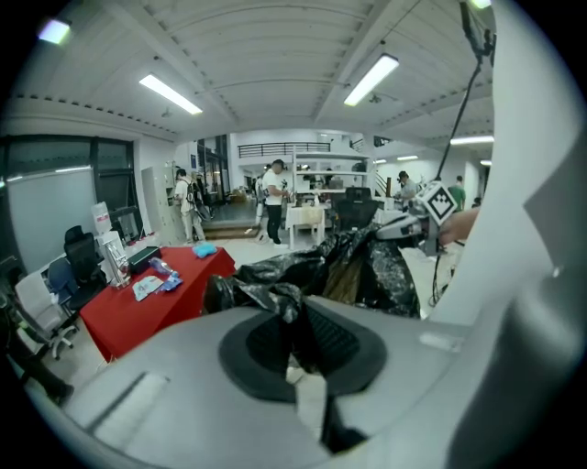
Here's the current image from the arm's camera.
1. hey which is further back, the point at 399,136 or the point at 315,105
point at 399,136
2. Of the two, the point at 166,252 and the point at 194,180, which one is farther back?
point at 194,180
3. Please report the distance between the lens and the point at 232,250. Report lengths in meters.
2.59
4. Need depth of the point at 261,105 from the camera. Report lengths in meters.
2.38
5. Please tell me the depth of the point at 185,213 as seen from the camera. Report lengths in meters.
2.53
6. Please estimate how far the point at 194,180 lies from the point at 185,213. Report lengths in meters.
1.70
